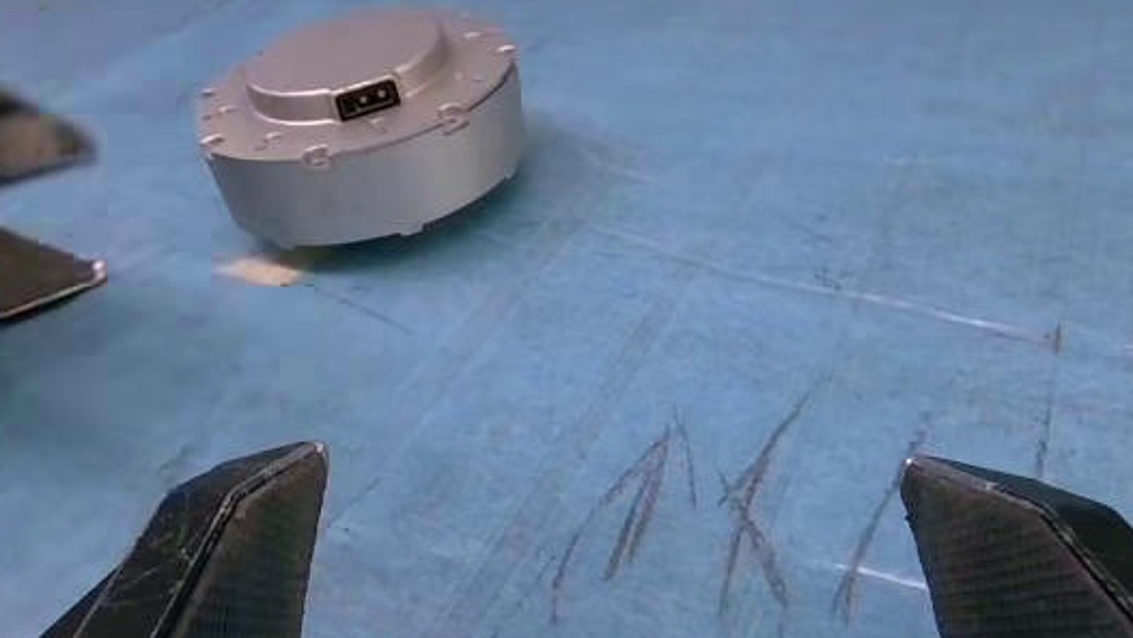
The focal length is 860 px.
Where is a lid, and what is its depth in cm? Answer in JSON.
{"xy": [369, 70], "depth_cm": 21.8}
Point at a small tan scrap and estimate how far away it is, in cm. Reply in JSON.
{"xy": [272, 268], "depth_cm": 23.8}
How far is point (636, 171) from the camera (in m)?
0.25
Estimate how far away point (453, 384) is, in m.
0.19
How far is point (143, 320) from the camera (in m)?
0.23
